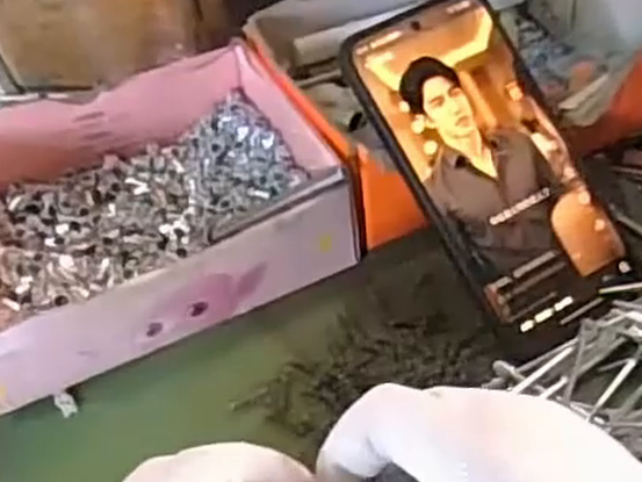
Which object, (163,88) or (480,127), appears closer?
(480,127)

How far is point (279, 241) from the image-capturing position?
0.405 m

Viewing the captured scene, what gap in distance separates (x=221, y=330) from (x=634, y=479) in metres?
0.211

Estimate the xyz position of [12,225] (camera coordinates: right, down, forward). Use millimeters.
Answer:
(-150, -7, 461)

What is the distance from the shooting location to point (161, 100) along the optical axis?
0.488 meters

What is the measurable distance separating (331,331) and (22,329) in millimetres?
130

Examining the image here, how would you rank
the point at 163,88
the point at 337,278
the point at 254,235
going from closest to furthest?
1. the point at 254,235
2. the point at 337,278
3. the point at 163,88

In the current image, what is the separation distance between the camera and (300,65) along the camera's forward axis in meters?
0.510

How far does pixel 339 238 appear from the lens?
42.3 cm

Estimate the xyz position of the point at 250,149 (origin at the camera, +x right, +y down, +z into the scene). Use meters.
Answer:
(-0.036, -0.047, 0.471)

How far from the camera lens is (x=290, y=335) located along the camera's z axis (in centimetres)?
41.7

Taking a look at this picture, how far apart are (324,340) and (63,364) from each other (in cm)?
11.1

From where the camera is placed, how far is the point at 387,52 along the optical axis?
0.403m

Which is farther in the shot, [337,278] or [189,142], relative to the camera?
[189,142]

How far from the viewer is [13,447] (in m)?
0.396

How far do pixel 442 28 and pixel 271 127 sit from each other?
4.28 inches

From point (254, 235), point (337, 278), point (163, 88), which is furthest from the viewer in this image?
point (163, 88)

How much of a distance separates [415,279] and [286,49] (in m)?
0.159

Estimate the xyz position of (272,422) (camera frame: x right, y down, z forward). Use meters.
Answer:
(-0.020, 0.076, 0.390)

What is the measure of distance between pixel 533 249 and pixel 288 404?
12.5 cm

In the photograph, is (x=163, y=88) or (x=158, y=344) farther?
(x=163, y=88)

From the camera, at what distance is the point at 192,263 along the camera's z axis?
38.4cm

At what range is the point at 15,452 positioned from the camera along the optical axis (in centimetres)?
39.5
